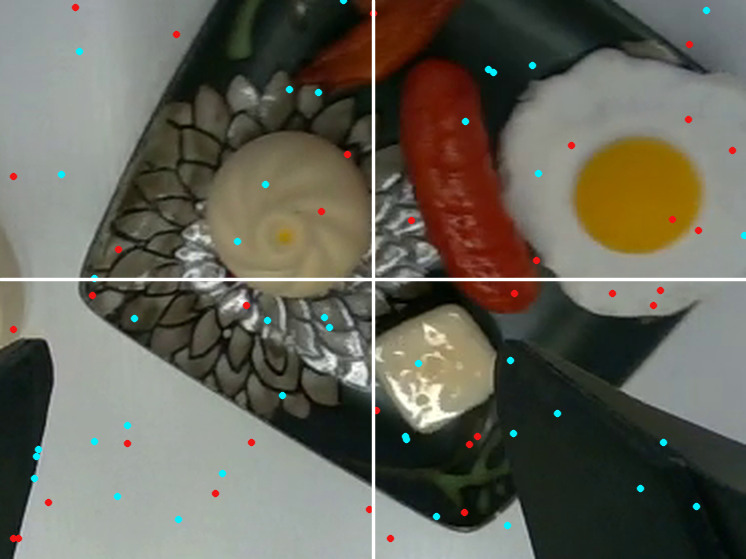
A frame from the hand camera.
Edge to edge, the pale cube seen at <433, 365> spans 1.6 inches.
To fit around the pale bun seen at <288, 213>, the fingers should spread 2.3 inches.
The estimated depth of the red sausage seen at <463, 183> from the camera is 10.2 inches.
